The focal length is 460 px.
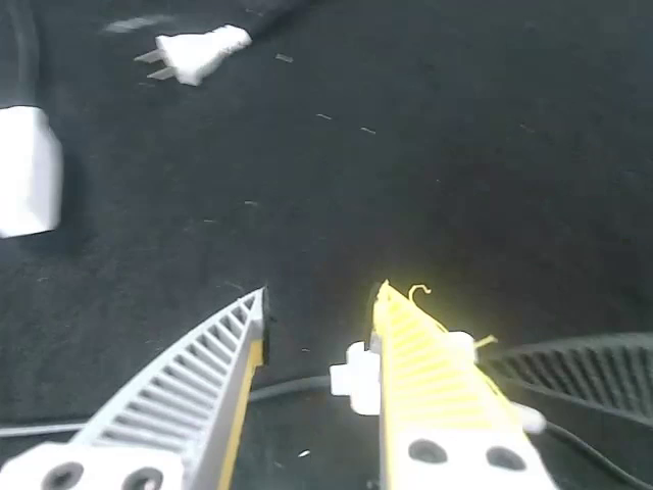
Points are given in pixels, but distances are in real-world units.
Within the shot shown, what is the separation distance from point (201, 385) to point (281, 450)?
0.11m

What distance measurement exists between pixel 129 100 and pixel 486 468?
9.23 inches

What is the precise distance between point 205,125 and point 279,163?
0.04 metres

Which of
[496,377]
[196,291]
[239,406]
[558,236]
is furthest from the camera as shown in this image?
[558,236]

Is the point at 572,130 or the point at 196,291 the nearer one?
the point at 196,291

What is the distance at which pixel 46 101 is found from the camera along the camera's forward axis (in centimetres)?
23.5

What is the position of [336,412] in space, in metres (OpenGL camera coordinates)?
(0.009, -0.072, -0.191)

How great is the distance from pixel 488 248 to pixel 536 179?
4.9 cm

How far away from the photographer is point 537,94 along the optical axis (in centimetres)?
25.8

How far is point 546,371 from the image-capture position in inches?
4.77

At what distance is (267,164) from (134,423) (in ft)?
0.54

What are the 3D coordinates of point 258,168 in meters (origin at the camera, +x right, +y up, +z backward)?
(-0.028, 0.034, -0.230)

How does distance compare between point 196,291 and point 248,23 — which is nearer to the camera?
point 196,291

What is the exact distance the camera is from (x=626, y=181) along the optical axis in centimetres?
24.0

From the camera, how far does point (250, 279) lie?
0.685 ft

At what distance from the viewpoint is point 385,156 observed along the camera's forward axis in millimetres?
237

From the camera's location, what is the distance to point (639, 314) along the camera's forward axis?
0.21 metres

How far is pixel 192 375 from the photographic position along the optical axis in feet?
0.30

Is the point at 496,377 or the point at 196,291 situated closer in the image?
the point at 496,377

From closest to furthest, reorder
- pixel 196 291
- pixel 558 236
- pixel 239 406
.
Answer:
pixel 239 406 < pixel 196 291 < pixel 558 236

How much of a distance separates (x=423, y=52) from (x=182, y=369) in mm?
234

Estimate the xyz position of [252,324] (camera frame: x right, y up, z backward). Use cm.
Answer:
(-1.5, -2.1, -11.2)

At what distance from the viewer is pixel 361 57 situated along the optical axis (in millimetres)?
262
